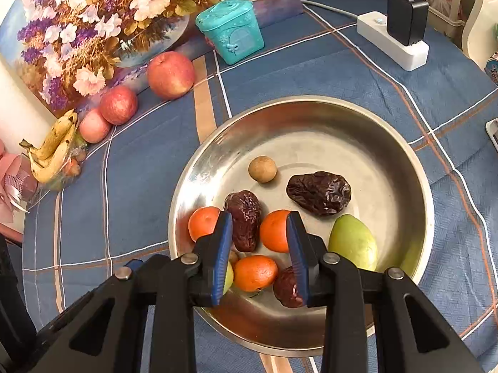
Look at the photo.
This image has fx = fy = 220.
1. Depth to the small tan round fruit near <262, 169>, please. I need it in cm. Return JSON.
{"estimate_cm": 20.6}
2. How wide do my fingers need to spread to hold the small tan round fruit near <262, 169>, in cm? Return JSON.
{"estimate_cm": 2.7}
